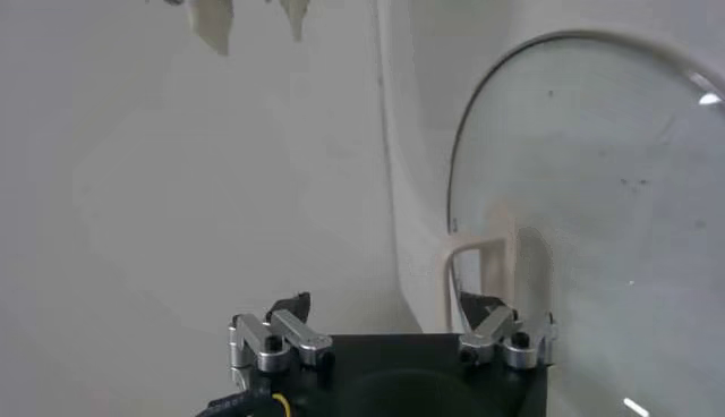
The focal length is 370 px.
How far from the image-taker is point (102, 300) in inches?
24.43

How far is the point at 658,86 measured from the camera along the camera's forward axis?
0.148 meters

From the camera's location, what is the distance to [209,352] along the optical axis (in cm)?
68.5

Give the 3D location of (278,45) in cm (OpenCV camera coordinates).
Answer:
(-12.6, -25.0, 55.3)

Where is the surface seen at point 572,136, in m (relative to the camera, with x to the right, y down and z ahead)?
(0.110, -0.041, 0.195)

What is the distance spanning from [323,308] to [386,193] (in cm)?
24.6

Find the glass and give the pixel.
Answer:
(590, 193)

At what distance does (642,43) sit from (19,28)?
686 mm

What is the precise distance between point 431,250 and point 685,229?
33.1 cm

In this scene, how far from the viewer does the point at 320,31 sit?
0.557m

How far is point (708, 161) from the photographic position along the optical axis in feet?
0.445

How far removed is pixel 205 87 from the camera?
552mm

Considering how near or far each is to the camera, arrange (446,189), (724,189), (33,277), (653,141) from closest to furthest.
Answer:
(724,189)
(653,141)
(446,189)
(33,277)

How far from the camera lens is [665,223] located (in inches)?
6.10

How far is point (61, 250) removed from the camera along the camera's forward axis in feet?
1.920

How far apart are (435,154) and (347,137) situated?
242 mm

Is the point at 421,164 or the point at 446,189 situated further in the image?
the point at 421,164

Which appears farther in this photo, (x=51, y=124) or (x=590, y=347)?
(x=51, y=124)
